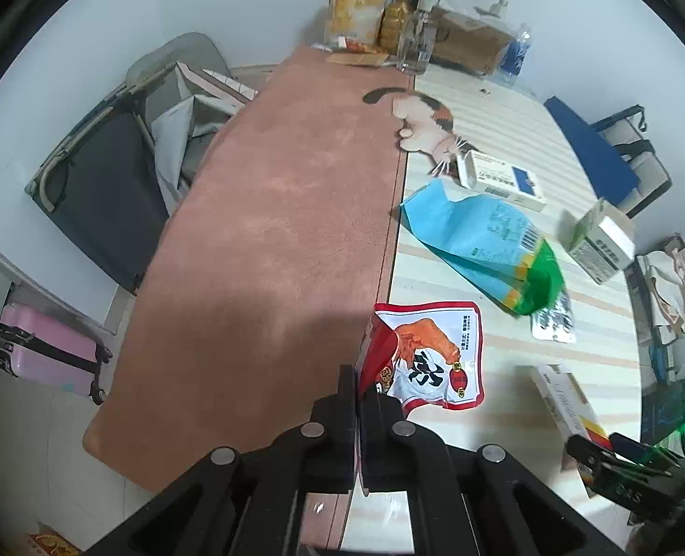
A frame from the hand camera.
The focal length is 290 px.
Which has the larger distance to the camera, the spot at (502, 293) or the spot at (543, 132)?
the spot at (543, 132)
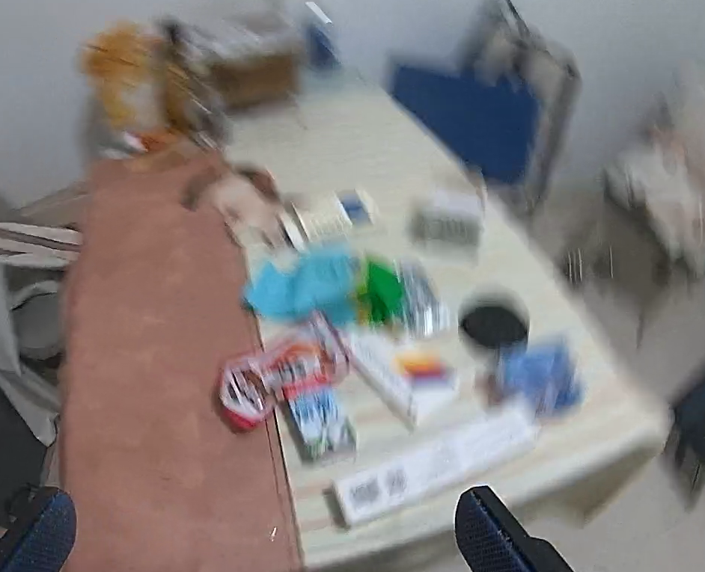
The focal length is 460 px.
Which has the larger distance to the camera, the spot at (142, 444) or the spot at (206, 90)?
the spot at (206, 90)
